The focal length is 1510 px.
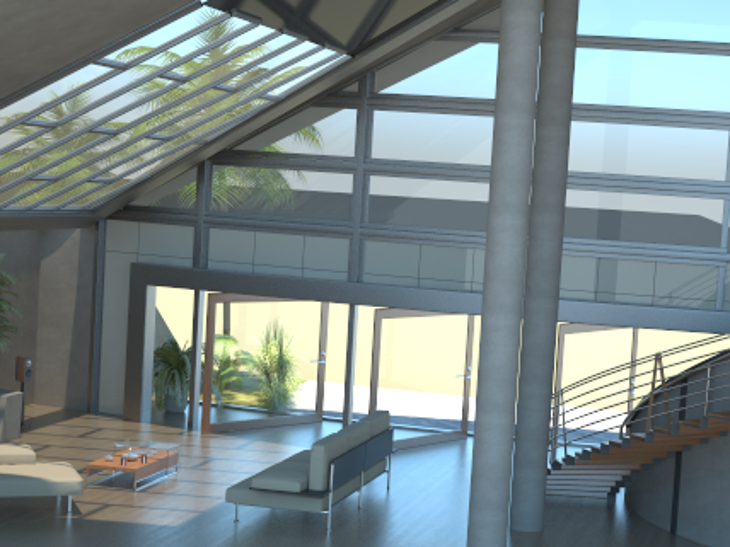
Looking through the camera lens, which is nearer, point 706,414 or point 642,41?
point 706,414

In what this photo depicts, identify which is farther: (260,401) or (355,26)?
(260,401)

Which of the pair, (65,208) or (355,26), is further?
(65,208)

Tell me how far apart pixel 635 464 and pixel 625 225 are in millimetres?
4141

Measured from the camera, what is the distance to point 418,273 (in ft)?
67.7

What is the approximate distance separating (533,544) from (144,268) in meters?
8.50

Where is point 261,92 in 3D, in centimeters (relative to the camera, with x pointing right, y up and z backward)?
(-127, 225, -1914)

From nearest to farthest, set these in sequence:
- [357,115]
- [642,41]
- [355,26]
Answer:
[355,26], [642,41], [357,115]

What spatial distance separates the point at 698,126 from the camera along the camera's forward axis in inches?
768

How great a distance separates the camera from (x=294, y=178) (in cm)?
2125

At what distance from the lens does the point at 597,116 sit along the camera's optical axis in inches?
778

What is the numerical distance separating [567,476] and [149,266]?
7.53 m

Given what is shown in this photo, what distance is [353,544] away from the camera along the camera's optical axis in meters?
15.3

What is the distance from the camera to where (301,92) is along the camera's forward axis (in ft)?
65.0

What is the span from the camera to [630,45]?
19660 mm

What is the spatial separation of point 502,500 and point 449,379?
25.4 feet

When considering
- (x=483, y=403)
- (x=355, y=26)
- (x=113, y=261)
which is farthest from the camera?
(x=113, y=261)

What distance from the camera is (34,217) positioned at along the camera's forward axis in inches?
802

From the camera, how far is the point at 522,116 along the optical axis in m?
13.7

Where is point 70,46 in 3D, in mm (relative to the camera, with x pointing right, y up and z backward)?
(-2676, 2077, -14308)

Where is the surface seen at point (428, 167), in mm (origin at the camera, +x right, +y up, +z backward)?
(867, 1425, -20463)

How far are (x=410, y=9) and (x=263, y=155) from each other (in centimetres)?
411

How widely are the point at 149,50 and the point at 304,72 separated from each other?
12.9 ft
